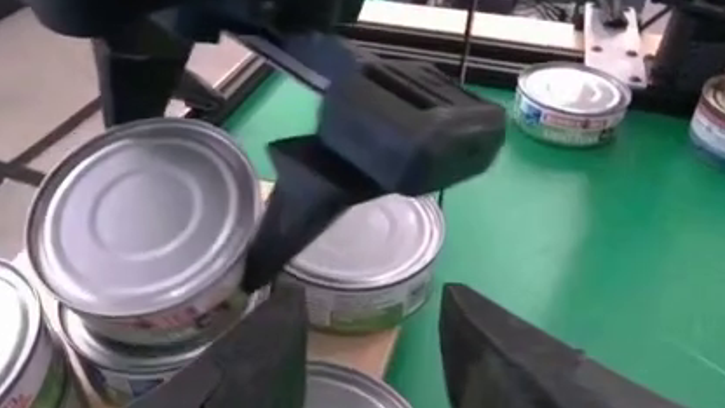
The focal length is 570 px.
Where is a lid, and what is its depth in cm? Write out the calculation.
Position in the image: (147, 206)
Endpoints: (43, 278), (244, 157)
Span in pixels = sqrt((244 - 43)^2 + (278 - 157)^2) = 235 px
Real span ≈ 8.3 cm
Distance from the camera = focal length * real span / span in pixels = 570 * 8.3 / 235 = 20.1 cm
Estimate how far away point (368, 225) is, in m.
0.26
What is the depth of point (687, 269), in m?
0.34
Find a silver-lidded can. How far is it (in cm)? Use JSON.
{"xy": [361, 271], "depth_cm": 24.1}
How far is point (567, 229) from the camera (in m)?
0.37
